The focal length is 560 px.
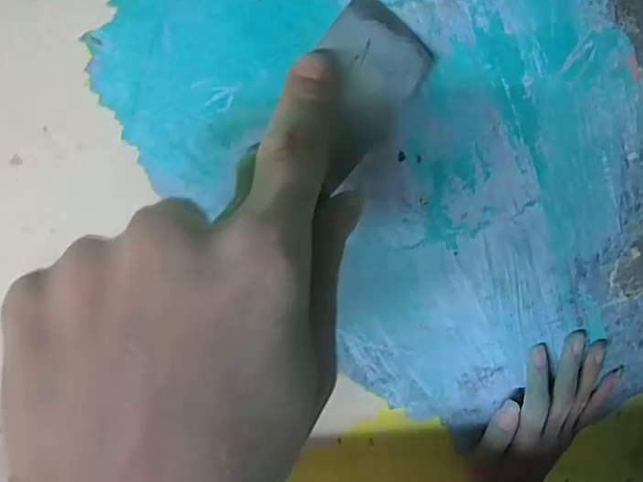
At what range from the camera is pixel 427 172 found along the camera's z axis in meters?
0.259

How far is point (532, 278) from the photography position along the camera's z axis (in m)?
0.313

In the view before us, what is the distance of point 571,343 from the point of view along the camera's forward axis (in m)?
0.349

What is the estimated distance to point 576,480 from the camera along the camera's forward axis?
501mm

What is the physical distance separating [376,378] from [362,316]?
0.056 metres

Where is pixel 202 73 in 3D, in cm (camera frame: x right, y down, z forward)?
(-4.4, -6.7, 21.1)

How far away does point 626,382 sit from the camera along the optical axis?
0.402 metres

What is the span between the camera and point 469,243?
0.944ft

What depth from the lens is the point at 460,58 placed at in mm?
227

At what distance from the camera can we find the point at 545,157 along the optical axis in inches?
10.36

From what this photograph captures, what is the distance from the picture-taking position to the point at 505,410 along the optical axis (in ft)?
1.206

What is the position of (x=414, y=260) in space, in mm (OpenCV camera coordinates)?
(48, 9, 287)

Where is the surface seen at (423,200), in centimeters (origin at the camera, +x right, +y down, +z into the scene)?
(4.9, -2.0, 26.7)
